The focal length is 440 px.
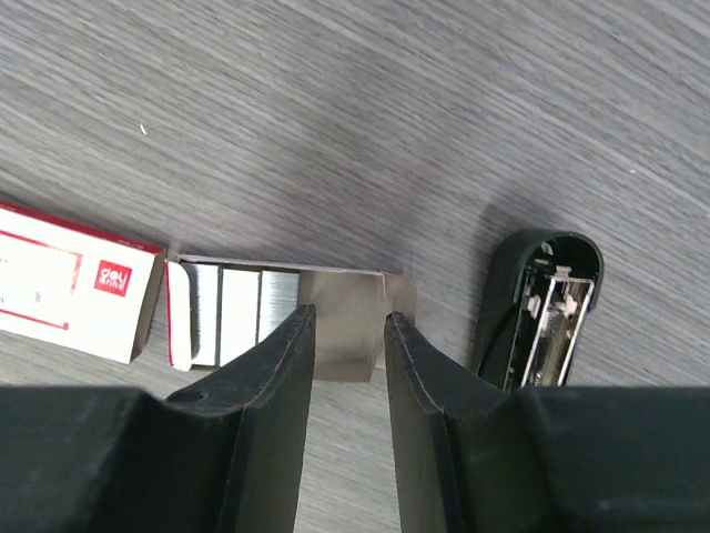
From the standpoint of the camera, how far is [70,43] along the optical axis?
0.417 ft

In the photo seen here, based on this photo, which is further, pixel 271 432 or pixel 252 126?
pixel 252 126

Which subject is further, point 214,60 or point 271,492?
point 214,60

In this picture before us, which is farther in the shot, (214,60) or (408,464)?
(214,60)

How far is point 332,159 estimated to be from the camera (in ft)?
0.46

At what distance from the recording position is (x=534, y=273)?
0.13 meters

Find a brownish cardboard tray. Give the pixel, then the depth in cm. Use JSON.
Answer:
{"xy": [346, 291], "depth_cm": 14.9}

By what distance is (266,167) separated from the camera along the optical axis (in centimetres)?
13.9

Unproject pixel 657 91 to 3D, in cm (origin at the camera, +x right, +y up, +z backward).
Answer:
(9.7, 5.6, -13.8)

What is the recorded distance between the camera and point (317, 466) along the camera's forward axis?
17.2cm

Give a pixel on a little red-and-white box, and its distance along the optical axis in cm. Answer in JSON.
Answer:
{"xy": [67, 291], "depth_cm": 13.5}

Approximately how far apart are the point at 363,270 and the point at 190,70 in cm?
8.2

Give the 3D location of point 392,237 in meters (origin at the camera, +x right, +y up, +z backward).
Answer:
(0.012, 0.010, -0.147)

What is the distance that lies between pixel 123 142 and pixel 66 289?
0.05 metres

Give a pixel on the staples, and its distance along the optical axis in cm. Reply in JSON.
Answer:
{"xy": [233, 317], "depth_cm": 14.3}

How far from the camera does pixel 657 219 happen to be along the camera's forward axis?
15.0 centimetres

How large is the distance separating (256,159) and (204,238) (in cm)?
3.2

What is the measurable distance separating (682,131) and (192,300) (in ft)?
0.56

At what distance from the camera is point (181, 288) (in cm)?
13.7

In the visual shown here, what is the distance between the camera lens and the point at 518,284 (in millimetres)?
127
